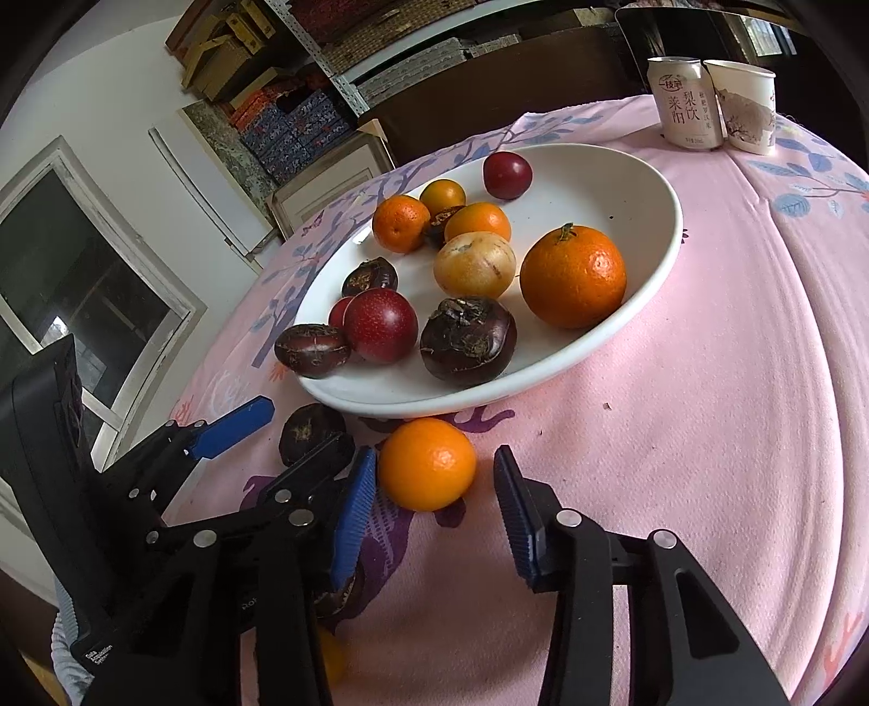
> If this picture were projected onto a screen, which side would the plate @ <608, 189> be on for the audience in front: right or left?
right
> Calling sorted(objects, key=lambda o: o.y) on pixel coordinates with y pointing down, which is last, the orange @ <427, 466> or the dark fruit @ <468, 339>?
the orange
